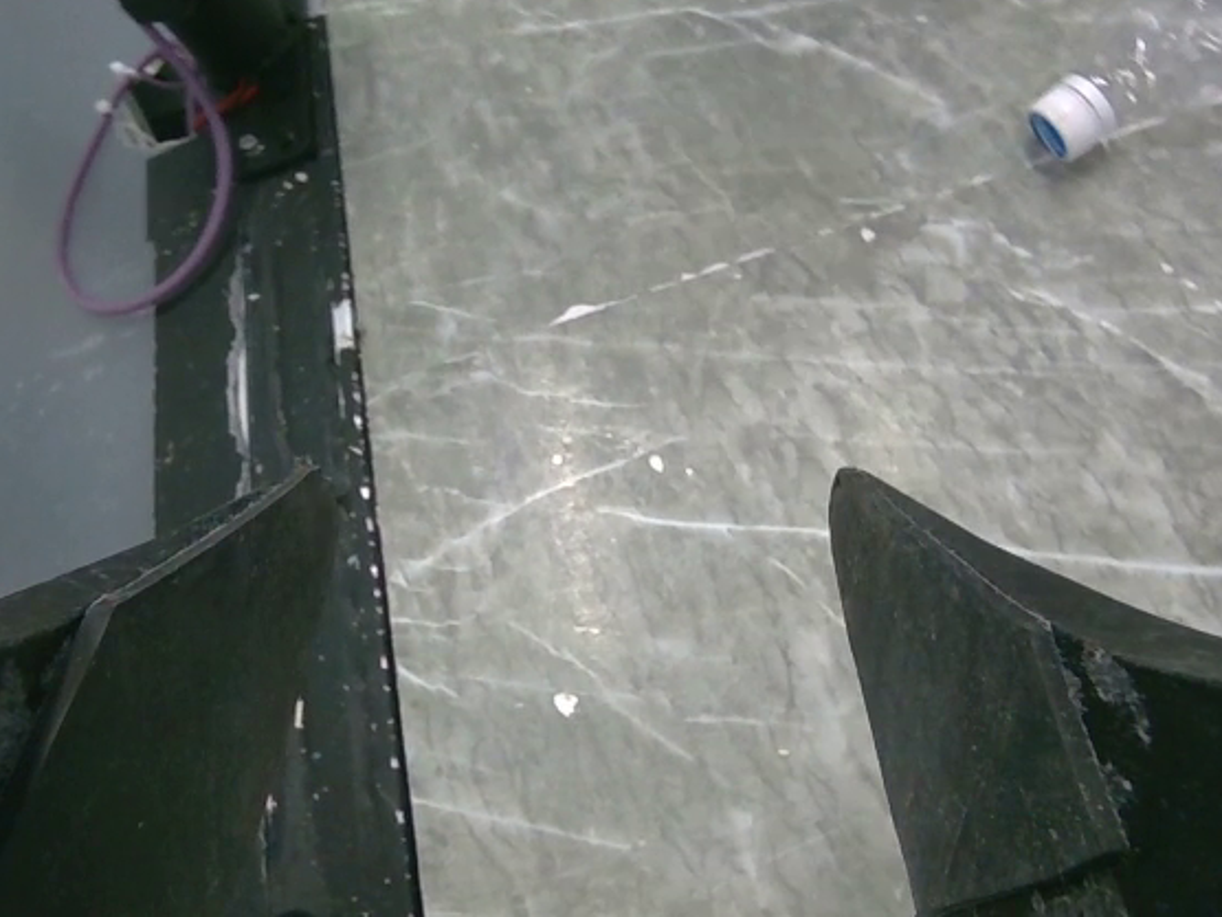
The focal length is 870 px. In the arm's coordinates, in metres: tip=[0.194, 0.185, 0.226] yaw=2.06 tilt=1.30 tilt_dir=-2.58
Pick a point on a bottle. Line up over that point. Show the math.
Bottle: pixel (1181, 47)
Where the gripper would land: (733, 648)
Offset right in the image ~ 0.218 m
Offset up in the image ~ 0.257 m
Image right, in the arm's axes = (cos(yaw), sin(yaw)) = (cos(2.06), sin(2.06)) = (-0.470, 0.883)
Image up, in the arm's axes = (-sin(yaw), cos(yaw)) = (-0.883, -0.470)
Move = offset right * image right + offset up * image up = 0.218 * (-0.470, 0.883) + 0.257 * (-0.883, -0.470) = (-0.329, 0.072) m
New position = tip + move = (0.194, 0.185) + (-0.329, 0.072) = (-0.135, 0.257) m
Length of the move = sqrt((-0.329)**2 + 0.072**2) = 0.337 m
Lined up already (within 0.02 m)? 0.337 >= 0.02, so no
